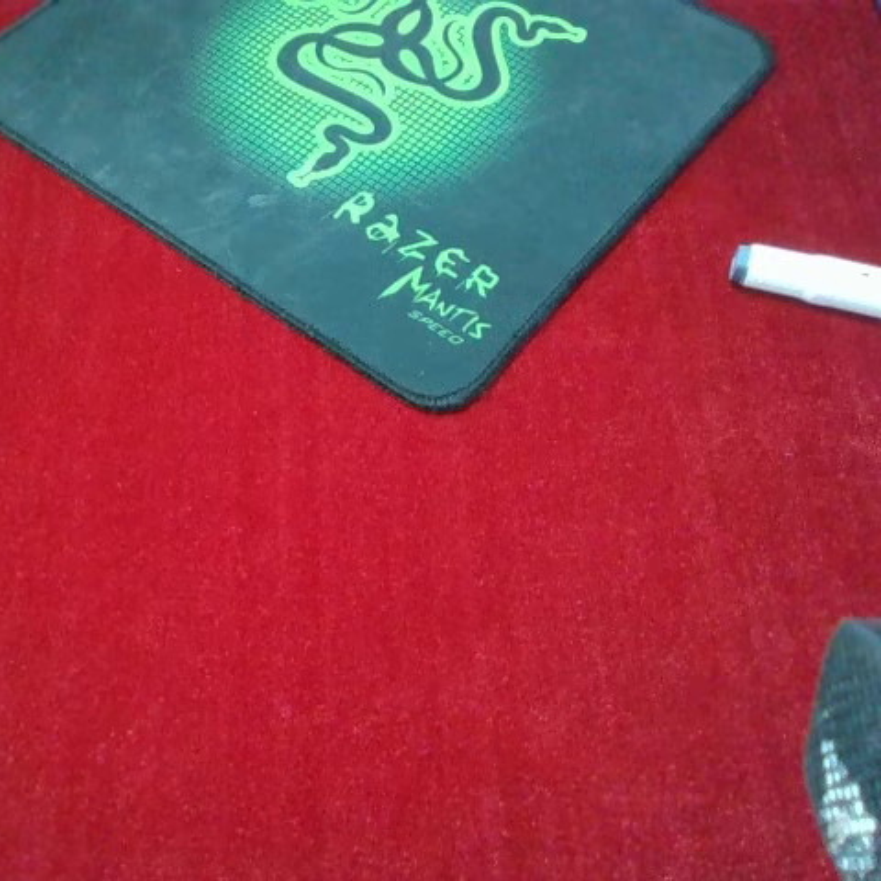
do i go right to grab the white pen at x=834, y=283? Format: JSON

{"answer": true}

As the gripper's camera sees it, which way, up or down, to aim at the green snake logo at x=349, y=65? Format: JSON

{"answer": "up"}

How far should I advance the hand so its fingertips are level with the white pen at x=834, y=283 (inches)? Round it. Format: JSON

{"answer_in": 12}

